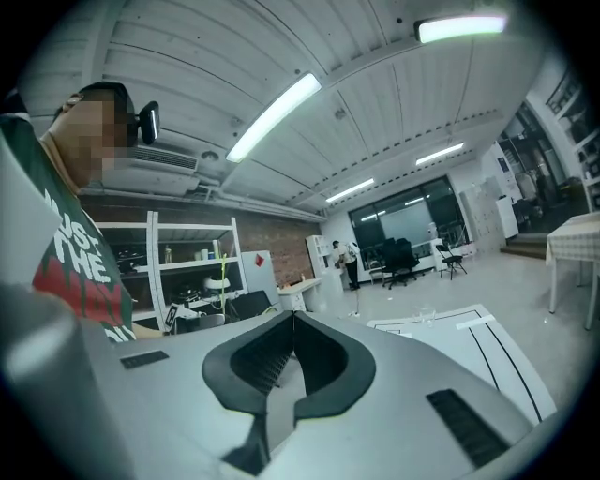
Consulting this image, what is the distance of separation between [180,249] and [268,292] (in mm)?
1488

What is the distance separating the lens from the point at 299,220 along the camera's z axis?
4.491 m

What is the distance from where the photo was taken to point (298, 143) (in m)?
1.946

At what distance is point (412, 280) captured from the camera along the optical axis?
297.0cm

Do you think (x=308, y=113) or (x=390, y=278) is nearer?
(x=308, y=113)

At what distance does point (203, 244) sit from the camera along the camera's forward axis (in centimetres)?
206.1

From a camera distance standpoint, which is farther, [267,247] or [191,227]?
[267,247]

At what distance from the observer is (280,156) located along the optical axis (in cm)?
212.6

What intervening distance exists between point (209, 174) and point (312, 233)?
358.2 cm

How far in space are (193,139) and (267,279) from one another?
2141 millimetres

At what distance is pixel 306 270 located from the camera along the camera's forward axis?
4012 mm

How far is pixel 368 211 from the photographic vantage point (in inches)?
183.41

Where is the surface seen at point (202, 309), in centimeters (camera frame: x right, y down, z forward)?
(-137.2, 101.2, 171.5)

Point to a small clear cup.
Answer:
(427,315)

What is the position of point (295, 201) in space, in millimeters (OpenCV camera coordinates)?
(-49, -1051, 3728)

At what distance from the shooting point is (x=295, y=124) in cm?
157.3

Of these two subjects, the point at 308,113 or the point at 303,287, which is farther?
the point at 303,287

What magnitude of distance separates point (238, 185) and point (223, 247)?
4.183 feet
